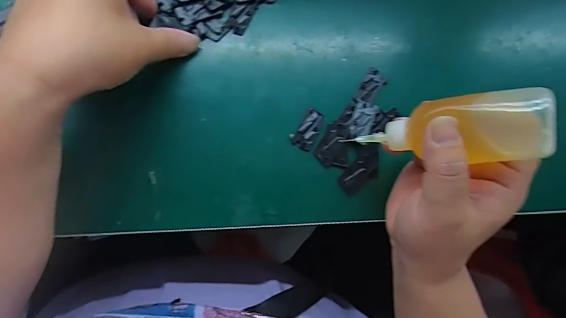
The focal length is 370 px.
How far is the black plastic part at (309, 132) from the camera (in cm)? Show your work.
Edge pixels: (317, 110), (297, 147)
Actual size ~ 3.4 cm
Size in the image = sqrt((317 - 297)**2 + (147 - 110)**2) = 42 px
Distance = focal length * actual size / size in the image = 370 * 3.4 / 42 = 30.0 cm
